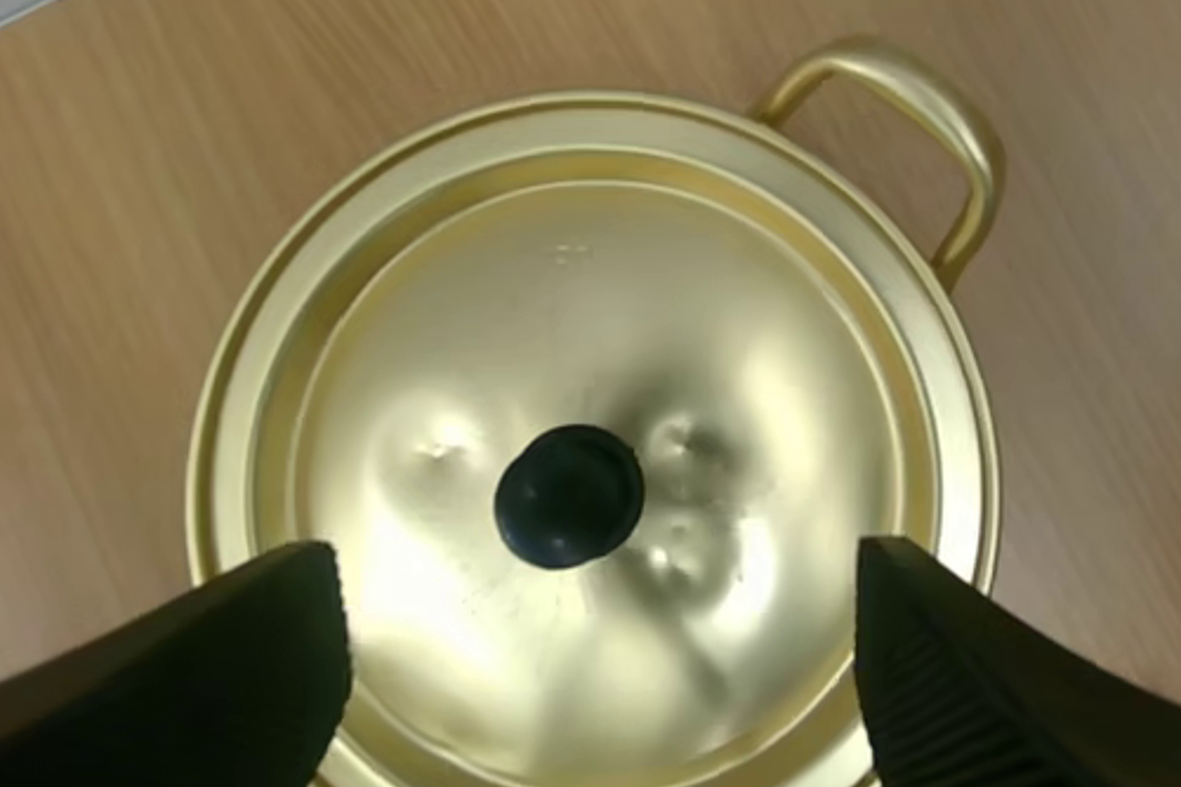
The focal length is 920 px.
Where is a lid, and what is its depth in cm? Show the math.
Pixel: (635, 366)
Edges: (187, 477), (998, 477)
Span in the image = 998 - 187 = 811 px
Real span ~ 17.2 cm
Depth = focal length * real span / span in the image = 920 * 17.2 / 811 = 19.5 cm
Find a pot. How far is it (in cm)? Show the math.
Pixel: (967, 460)
Edges: (187, 477), (998, 477)
Span in the image = 998 - 187 = 811 px
Real span ~ 17.2 cm
Depth = focal length * real span / span in the image = 920 * 17.2 / 811 = 19.5 cm
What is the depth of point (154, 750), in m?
0.079
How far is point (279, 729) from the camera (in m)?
0.101
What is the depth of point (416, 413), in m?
0.196
